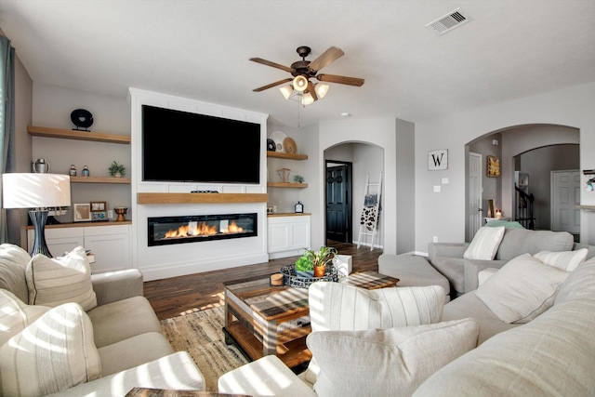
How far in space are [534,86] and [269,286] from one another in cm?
430

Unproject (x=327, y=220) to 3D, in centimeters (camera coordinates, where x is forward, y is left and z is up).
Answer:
(786, -81, -60)

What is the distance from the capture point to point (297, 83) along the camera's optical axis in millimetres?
2799

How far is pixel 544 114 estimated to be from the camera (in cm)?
416

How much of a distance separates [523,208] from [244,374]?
31.9ft

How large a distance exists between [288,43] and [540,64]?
9.29 feet

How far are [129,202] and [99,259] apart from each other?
0.95 m

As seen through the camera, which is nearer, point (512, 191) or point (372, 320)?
point (372, 320)

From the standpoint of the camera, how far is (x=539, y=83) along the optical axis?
3.77 metres

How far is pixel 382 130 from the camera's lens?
17.9ft

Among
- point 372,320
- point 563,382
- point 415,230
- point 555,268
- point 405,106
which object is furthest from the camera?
point 415,230

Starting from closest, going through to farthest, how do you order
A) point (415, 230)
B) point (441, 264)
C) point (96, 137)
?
point (441, 264)
point (96, 137)
point (415, 230)

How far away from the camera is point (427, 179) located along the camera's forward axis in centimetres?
564

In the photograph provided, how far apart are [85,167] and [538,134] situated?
323 inches

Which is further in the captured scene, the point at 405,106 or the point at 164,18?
the point at 405,106

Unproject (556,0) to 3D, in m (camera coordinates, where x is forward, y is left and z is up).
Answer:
(2.17, -1.93, 1.47)

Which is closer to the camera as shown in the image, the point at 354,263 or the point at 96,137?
the point at 96,137

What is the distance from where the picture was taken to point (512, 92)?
409 centimetres

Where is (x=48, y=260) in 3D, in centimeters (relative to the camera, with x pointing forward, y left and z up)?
(169, 144, -36)

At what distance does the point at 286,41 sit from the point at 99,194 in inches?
132

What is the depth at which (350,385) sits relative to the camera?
72 centimetres

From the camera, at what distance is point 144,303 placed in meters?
2.06

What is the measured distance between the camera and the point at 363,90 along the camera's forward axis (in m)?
4.03
